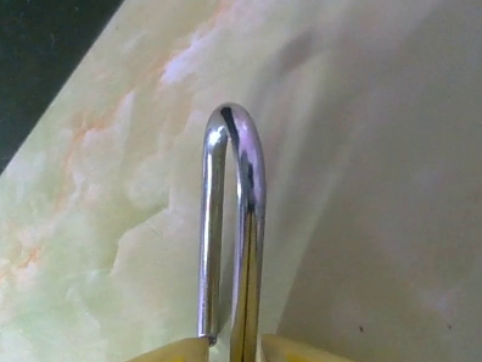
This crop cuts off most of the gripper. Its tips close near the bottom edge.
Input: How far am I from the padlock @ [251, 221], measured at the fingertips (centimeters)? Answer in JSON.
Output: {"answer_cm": 3.2}
